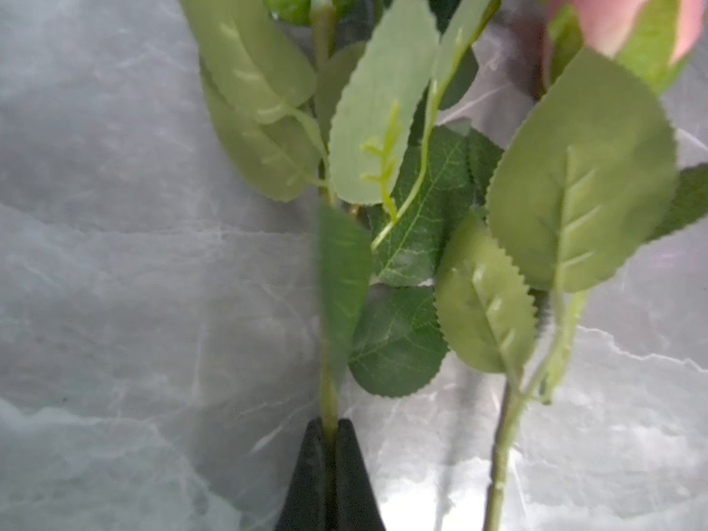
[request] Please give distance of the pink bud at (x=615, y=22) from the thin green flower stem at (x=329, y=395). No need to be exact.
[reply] 14 centimeters.
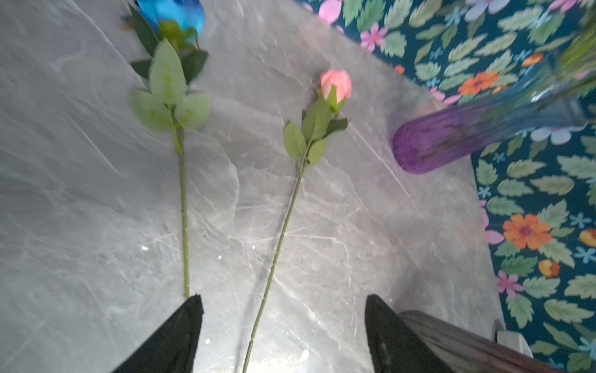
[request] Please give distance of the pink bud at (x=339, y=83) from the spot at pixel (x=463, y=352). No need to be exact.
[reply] 37 centimeters.
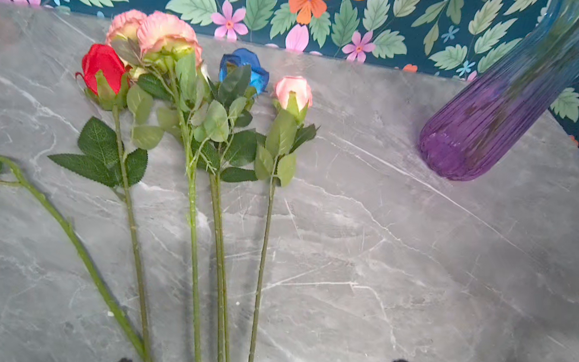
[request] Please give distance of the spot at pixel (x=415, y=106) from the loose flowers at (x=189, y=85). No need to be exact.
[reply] 40 centimeters.
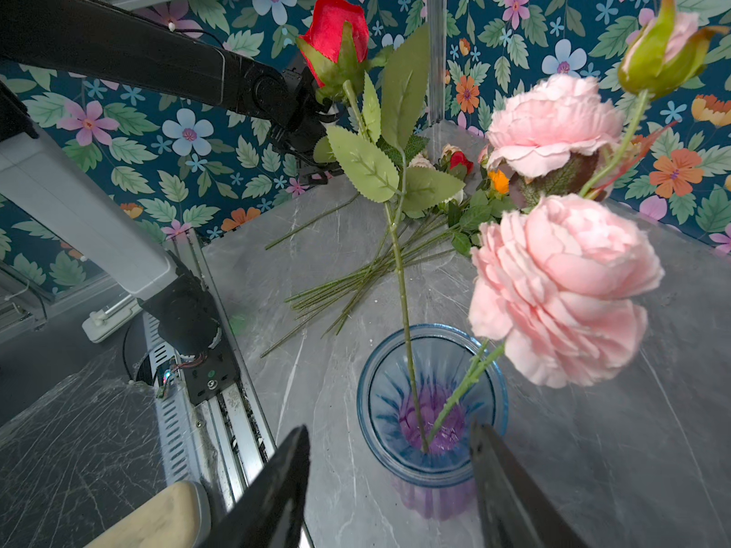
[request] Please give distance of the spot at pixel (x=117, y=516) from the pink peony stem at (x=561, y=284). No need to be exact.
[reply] 54 centimeters.
